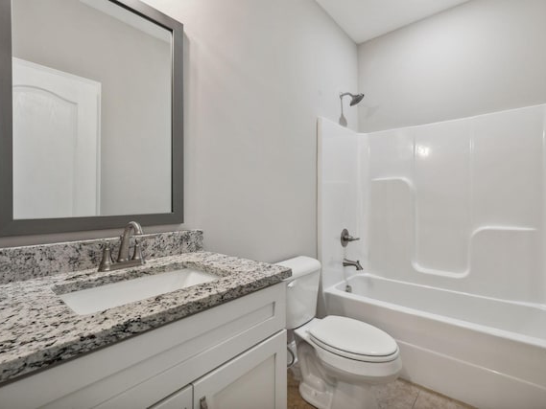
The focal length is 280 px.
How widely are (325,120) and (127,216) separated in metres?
1.63

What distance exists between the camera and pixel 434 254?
2207 millimetres

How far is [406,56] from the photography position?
244 centimetres

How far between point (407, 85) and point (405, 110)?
0.22 meters

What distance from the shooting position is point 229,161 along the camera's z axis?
58.4 inches

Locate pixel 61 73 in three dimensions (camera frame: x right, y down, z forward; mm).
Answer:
(-734, -457, 978)

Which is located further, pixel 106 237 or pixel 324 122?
pixel 324 122

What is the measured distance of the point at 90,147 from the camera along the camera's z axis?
1042 mm

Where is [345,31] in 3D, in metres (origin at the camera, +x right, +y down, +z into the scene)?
(0.67, -1.59, 2.51)

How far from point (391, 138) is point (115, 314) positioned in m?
2.45

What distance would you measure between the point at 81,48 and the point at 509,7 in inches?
109

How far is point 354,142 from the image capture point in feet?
8.40

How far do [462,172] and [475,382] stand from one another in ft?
4.65

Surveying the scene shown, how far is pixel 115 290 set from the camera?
0.95 meters

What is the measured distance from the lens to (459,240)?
2.10 m

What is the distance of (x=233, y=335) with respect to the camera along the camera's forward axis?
83cm

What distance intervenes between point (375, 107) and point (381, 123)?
0.17 metres

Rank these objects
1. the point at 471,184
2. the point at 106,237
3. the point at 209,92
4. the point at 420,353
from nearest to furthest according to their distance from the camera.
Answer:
the point at 106,237, the point at 209,92, the point at 420,353, the point at 471,184

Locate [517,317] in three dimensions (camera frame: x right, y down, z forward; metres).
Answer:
(1.67, 0.77, 1.83)

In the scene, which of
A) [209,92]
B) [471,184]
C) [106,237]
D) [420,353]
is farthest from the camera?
[471,184]

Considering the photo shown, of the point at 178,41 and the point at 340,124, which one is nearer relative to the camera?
the point at 178,41

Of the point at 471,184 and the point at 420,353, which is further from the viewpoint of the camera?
the point at 471,184

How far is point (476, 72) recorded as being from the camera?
83.2 inches
